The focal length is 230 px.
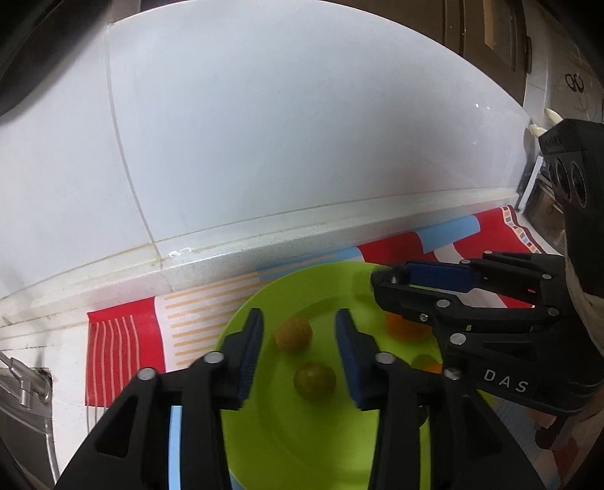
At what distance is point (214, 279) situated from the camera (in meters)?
0.20

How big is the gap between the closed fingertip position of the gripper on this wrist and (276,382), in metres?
0.06

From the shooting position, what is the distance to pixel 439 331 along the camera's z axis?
3.24 inches

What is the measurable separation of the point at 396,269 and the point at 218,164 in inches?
5.56

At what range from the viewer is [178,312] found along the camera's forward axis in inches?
6.95

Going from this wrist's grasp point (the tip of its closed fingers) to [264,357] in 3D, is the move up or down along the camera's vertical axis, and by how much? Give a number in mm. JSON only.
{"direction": "down", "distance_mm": 37}

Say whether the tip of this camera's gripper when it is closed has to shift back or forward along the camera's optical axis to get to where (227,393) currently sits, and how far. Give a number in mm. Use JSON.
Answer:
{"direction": "back", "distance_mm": 68}

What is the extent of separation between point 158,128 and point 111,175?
50 mm

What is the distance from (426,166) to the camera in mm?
222

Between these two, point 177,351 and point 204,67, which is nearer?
point 204,67

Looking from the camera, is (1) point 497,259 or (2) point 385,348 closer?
(1) point 497,259

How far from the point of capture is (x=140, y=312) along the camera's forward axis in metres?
0.17

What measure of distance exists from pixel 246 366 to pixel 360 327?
0.400 feet

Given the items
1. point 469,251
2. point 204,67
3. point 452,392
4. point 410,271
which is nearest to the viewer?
point 452,392

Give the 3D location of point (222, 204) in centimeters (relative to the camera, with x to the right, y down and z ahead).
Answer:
(-6.0, -4.1, 17.3)

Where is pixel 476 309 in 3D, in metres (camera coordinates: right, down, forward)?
(0.079, 0.024, 0.079)

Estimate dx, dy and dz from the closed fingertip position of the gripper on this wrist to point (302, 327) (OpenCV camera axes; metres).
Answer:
(0.002, 0.015, 0.024)

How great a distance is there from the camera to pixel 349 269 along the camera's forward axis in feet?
0.68

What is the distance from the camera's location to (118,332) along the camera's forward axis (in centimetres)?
15.3

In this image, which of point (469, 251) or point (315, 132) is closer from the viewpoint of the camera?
point (315, 132)

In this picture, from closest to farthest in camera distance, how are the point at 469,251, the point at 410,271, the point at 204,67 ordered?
the point at 204,67 → the point at 410,271 → the point at 469,251

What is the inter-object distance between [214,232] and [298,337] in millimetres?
109

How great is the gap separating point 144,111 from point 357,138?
6.50 inches

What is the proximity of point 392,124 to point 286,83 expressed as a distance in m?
0.10

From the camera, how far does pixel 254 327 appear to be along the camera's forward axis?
0.10 metres

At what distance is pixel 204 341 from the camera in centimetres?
16.6

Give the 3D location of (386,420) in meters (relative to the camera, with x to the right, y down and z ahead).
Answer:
(0.023, 0.043, 0.047)
